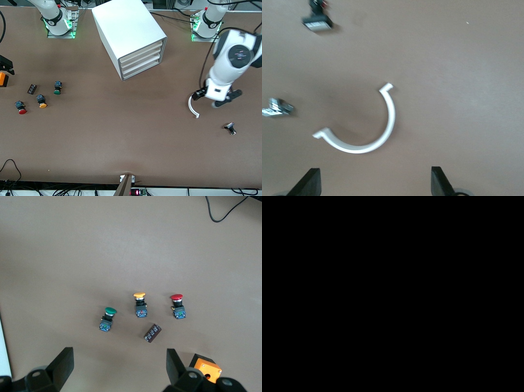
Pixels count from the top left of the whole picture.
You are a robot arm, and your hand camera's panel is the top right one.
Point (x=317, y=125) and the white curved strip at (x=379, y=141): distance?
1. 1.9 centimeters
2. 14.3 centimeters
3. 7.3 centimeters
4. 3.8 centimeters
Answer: 2.
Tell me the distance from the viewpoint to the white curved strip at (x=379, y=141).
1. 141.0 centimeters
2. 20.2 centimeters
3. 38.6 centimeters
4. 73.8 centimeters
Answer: 3.
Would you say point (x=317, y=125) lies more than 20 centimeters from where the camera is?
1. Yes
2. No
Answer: 1.
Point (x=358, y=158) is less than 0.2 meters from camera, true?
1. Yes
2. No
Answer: 2.
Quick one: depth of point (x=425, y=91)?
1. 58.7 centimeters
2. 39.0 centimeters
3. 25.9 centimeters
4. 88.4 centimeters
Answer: 2.
